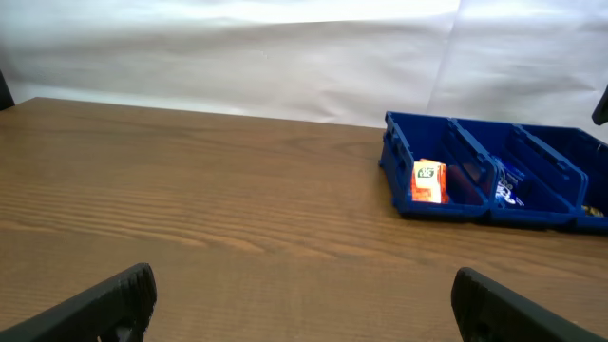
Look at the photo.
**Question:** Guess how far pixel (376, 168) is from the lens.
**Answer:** Pixel (376, 168) sits about 48.1 centimetres away.

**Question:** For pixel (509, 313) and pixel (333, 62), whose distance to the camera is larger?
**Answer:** It would be pixel (333, 62).

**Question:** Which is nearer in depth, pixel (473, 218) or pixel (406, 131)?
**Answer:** Pixel (473, 218), it seems.

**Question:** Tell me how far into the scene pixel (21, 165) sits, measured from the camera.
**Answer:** That's 42.0 centimetres.

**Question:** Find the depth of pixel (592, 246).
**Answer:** Looks like 36.3 centimetres.

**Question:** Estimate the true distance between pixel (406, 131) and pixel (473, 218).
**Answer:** 15.8 centimetres

